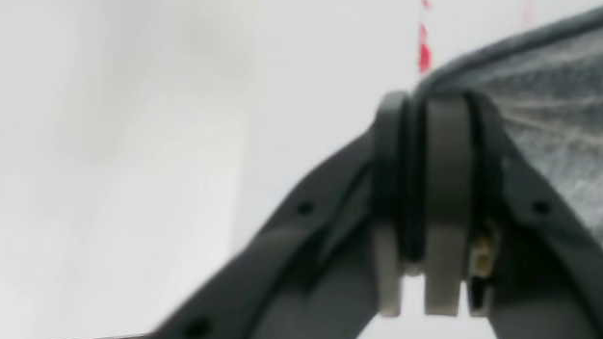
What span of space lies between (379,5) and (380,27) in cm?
2.0

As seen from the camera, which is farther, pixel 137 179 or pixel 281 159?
pixel 137 179

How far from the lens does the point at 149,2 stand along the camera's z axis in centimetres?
59.4

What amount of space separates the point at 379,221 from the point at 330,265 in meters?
0.015

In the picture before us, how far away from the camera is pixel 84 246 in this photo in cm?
58.1

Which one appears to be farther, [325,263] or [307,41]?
[307,41]

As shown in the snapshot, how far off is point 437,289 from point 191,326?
0.048m

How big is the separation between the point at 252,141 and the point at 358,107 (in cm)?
9.5

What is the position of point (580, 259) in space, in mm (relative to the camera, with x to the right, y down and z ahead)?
(39, 13, 67)

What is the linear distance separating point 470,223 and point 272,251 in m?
0.035

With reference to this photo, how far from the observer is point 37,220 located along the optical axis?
549mm

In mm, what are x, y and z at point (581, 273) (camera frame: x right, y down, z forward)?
(37, 14, 65)

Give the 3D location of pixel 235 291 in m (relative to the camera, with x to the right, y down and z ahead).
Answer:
(-0.008, 0.016, 0.073)

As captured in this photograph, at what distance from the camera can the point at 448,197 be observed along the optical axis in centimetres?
8.8

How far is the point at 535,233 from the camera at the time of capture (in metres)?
0.074

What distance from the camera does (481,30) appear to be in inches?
14.42

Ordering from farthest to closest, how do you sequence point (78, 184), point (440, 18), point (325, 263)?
point (78, 184)
point (440, 18)
point (325, 263)

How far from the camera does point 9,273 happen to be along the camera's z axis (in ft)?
1.772

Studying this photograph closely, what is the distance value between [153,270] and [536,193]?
58.9 cm

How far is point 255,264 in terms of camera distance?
0.253ft

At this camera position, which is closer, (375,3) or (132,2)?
(375,3)

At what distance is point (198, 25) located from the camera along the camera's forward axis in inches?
24.84

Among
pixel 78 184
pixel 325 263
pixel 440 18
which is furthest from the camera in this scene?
pixel 78 184
